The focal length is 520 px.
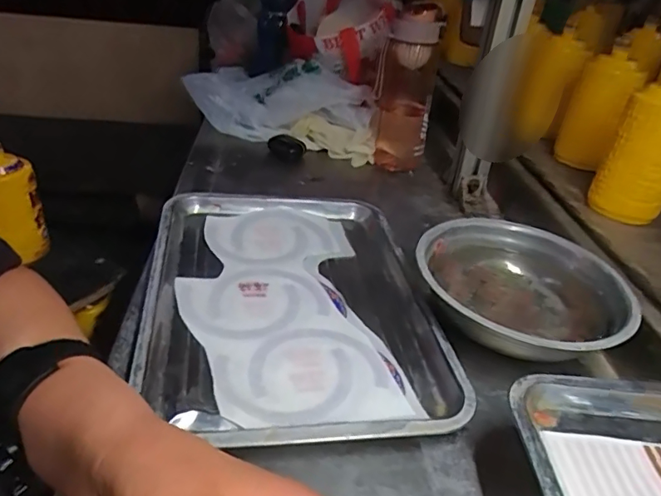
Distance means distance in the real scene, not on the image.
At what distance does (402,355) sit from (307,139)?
1.475 ft

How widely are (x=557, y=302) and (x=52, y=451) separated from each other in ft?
1.50

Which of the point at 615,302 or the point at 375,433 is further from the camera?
the point at 615,302

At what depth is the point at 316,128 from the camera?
0.80 metres

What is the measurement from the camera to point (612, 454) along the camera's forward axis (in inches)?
13.08

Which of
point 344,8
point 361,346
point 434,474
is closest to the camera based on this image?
point 434,474

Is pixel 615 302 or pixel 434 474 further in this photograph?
pixel 615 302

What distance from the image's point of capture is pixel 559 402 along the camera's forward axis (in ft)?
1.20

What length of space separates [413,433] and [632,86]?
81.1 centimetres

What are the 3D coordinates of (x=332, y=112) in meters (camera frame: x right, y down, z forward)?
(0.003, -0.210, 0.800)

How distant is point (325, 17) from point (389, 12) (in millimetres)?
135

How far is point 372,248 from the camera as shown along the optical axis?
57.9 cm

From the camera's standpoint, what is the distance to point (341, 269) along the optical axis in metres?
0.54

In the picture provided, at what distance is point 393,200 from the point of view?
0.69 meters

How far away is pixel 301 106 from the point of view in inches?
31.98

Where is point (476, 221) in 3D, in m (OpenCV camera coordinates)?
(0.167, -0.030, 0.591)

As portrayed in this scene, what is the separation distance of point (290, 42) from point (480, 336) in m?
0.64

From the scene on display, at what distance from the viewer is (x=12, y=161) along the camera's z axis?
733 mm

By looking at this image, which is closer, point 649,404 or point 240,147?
point 649,404

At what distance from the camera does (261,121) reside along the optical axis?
81.1 centimetres

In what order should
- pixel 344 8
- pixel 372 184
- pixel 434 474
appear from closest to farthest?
pixel 434 474, pixel 372 184, pixel 344 8

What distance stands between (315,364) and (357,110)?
1.598ft

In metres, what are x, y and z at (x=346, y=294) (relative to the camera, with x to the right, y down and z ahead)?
(0.016, 0.046, 0.508)
